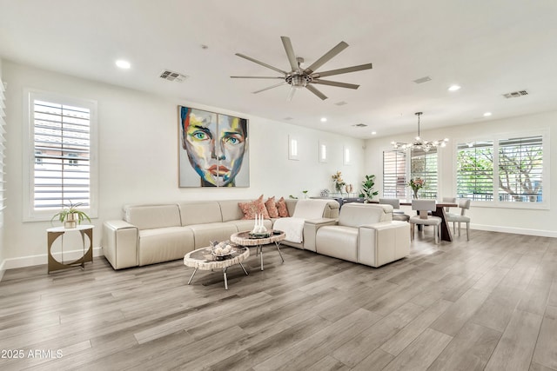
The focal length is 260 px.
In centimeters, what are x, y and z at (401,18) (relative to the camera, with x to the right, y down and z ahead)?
(124, -168, 260)

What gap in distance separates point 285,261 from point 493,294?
8.33 ft

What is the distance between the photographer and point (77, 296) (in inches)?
109

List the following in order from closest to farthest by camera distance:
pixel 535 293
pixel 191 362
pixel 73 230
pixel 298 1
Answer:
pixel 191 362 < pixel 298 1 < pixel 535 293 < pixel 73 230

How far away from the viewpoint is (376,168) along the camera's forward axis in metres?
9.29

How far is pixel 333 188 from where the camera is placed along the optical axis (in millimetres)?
8477

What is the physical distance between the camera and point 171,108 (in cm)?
500

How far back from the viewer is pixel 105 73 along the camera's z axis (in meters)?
3.88

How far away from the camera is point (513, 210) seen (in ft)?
21.3

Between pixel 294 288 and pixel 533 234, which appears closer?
pixel 294 288

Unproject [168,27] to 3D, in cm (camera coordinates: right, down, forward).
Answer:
(-118, -170, 276)

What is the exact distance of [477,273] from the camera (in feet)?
11.5

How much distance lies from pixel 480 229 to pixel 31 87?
994 cm

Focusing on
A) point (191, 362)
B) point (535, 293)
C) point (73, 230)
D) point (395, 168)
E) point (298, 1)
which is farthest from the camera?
point (395, 168)

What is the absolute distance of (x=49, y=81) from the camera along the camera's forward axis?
3848 millimetres

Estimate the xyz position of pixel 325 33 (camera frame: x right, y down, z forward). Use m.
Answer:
(0.52, -1.69, 2.87)

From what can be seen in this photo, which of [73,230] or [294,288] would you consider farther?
[73,230]

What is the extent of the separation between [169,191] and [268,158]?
2.59m

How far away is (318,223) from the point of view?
14.8 feet

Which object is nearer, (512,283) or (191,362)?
(191,362)

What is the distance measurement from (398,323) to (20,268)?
4840mm

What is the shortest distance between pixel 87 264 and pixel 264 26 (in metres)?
4.10

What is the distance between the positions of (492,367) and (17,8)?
193 inches
